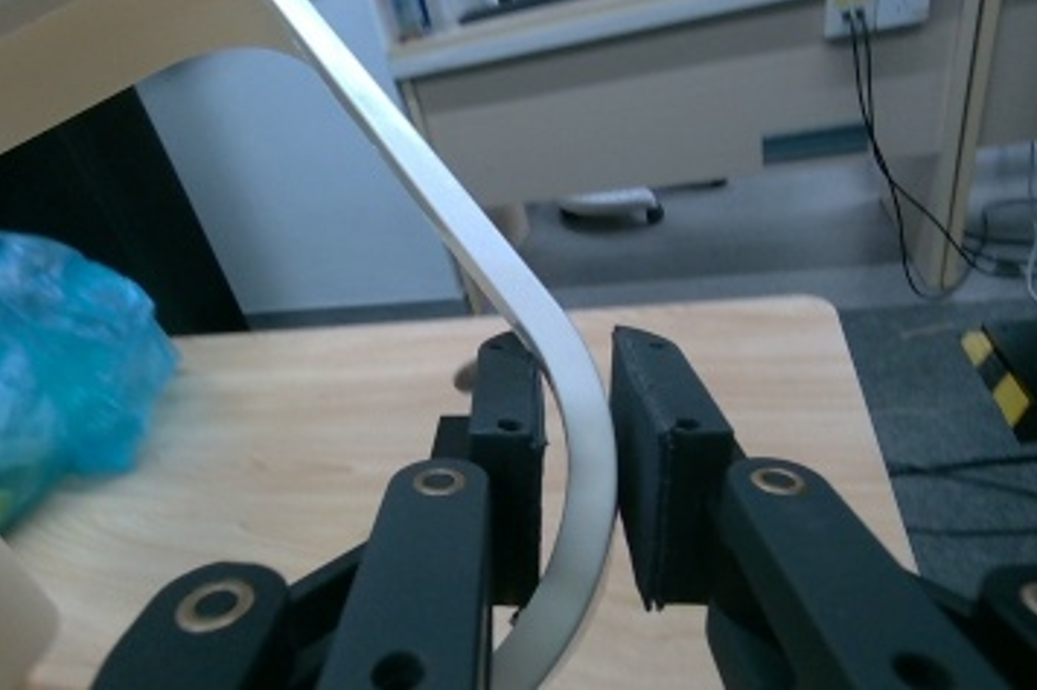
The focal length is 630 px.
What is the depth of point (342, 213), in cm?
171.6
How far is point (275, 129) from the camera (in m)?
1.619
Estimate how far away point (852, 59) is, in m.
1.206
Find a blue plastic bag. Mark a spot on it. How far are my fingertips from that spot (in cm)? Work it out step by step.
Where the fingertips would meet: at (570, 388), depth ≈ 11.2 cm
Blue plastic bag: at (39, 350), depth ≈ 43.3 cm
Ahead = object depth - fingertip depth = 43.3 - 11.2 = 32.1 cm
Right of the fingertips ≈ -34.0 cm
Down from the fingertips ≈ -0.2 cm
Straight-line distance = √(ahead² + right² + down²) = √(32.1² + (-34.0)² + (-0.2)²) = 46.8 cm
